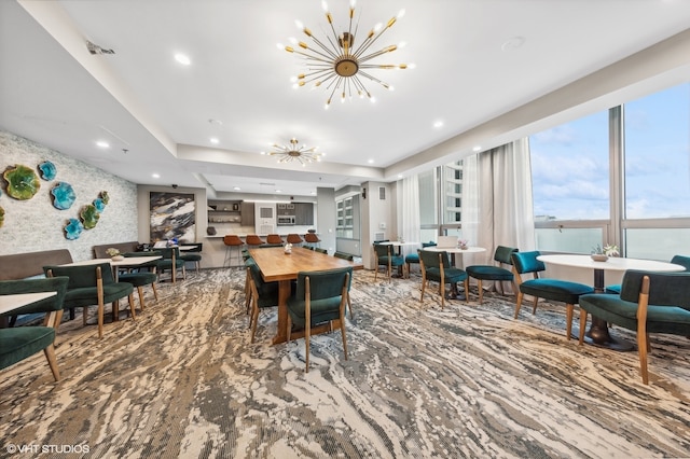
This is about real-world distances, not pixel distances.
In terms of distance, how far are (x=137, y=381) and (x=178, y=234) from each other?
5.89 metres

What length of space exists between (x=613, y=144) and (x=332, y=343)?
14.4 feet

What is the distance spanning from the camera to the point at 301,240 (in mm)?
7879

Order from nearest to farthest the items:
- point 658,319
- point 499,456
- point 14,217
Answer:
point 499,456, point 658,319, point 14,217

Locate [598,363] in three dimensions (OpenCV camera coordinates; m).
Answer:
(2.22, 1.18, 2.02)

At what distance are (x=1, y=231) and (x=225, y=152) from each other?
3082 mm

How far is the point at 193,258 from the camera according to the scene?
6.05 meters

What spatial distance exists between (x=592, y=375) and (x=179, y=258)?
7220 mm

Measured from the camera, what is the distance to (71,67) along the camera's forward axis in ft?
6.34

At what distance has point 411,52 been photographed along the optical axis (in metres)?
2.21

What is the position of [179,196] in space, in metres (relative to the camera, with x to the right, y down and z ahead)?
(-4.86, -0.97, 6.78)

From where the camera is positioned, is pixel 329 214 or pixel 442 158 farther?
pixel 329 214

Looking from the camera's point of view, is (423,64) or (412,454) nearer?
(412,454)

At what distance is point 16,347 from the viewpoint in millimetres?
1546

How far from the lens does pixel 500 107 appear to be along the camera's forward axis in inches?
127

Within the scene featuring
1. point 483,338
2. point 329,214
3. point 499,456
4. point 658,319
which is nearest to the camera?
point 499,456

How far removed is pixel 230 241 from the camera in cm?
678

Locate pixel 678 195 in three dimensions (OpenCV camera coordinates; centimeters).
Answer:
(379, -39, 262)

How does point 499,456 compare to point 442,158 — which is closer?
point 499,456

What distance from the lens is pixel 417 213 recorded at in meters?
6.09

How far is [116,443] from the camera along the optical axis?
1.31 metres

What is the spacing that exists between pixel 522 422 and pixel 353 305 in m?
2.38

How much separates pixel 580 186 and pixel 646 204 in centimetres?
68
